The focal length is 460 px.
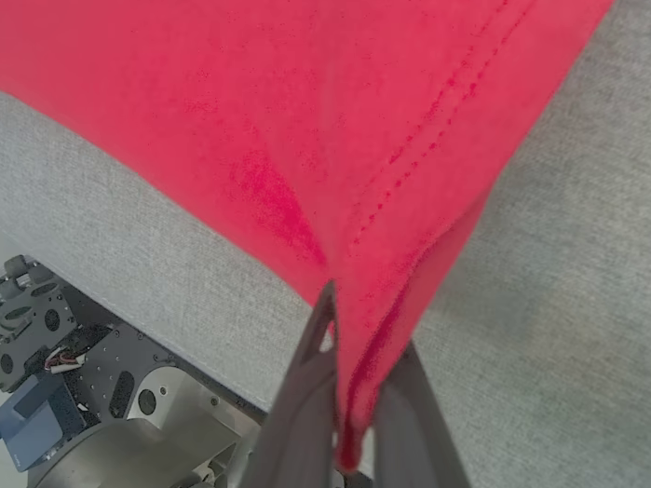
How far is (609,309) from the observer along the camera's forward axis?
0.118 meters

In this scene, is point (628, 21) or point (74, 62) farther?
point (74, 62)

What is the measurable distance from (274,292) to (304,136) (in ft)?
0.202

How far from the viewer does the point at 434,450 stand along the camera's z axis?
6.1 cm

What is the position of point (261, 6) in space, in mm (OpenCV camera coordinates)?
(-19, -70, 136)

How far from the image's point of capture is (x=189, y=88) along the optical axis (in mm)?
149

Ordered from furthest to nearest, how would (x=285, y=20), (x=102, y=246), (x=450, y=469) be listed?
(x=102, y=246)
(x=285, y=20)
(x=450, y=469)

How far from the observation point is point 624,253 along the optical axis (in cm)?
11.5

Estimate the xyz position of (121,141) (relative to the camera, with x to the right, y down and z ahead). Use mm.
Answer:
(-72, -36, 164)

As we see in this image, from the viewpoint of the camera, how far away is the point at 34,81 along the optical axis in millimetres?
177

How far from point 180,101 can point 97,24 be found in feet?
0.145

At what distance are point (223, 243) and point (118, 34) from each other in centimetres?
7.9

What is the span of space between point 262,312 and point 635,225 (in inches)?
4.75

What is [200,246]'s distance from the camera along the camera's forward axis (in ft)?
0.589

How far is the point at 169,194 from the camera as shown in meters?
0.158

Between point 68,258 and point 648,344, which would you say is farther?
point 68,258

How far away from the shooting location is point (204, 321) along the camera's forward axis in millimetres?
183

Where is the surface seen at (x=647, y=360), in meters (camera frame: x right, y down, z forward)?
(0.084, 0.031, 0.115)

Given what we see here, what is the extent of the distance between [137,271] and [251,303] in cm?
5.8

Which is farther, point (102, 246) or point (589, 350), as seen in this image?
point (102, 246)

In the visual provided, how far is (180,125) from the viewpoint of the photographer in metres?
0.153

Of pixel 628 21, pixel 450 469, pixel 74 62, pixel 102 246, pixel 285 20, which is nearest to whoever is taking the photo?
pixel 450 469
